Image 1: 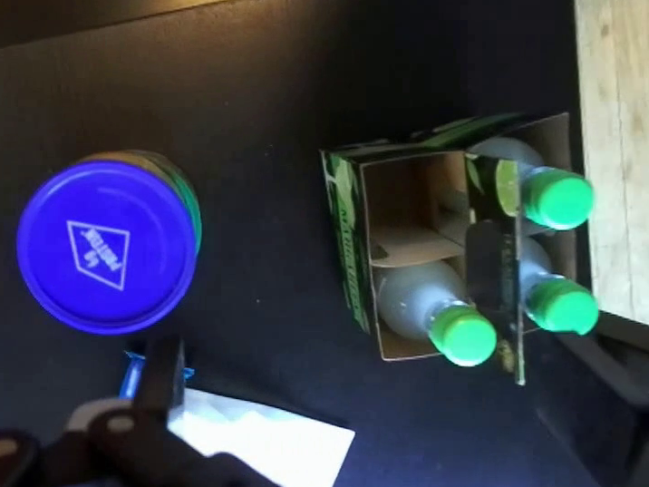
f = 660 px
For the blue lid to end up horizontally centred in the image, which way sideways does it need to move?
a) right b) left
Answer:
a)
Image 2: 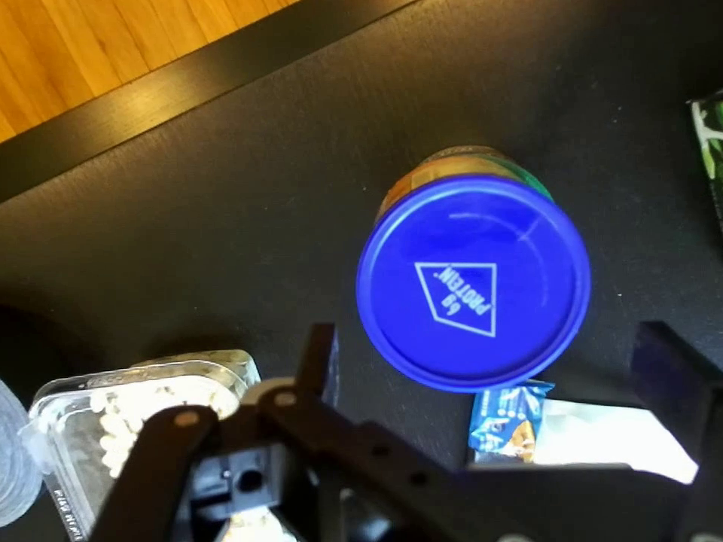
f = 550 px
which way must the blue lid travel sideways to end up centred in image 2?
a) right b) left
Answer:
b)
